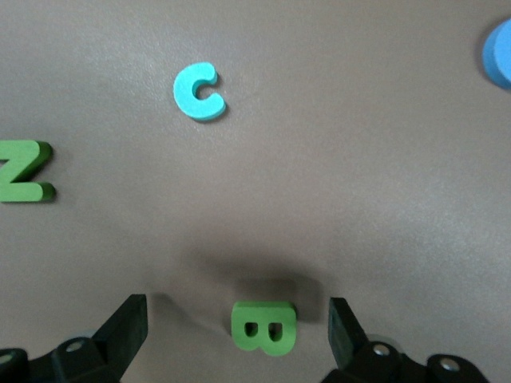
To aim the arm at the green Z-shaped letter near (24, 171), jog it 103 mm left and 75 mm up.
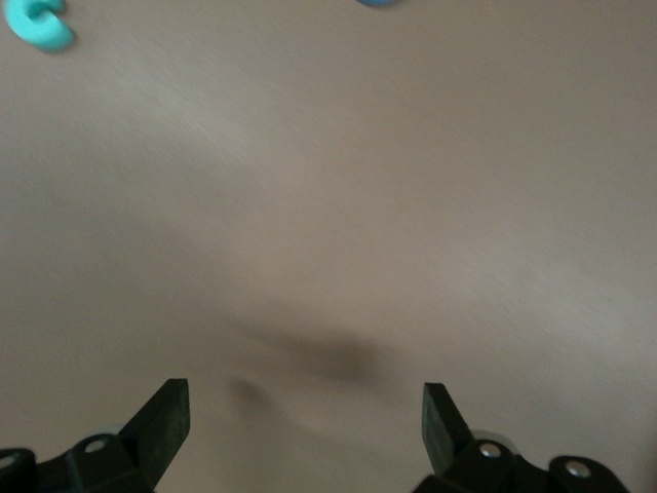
To aim the arm at the teal letter near (41, 23), jog it 116 mm left and 160 mm up.
